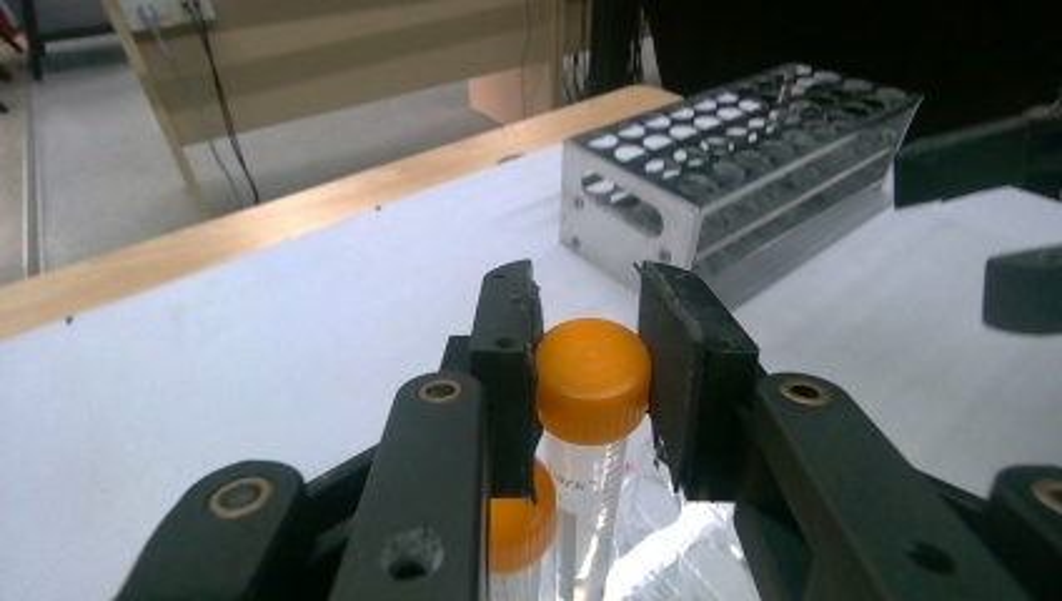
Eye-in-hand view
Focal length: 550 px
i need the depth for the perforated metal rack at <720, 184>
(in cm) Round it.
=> 28 cm
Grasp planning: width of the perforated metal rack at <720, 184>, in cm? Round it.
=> 13 cm
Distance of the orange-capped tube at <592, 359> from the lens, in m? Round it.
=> 0.09 m
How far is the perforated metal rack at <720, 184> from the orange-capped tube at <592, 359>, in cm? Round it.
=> 22 cm
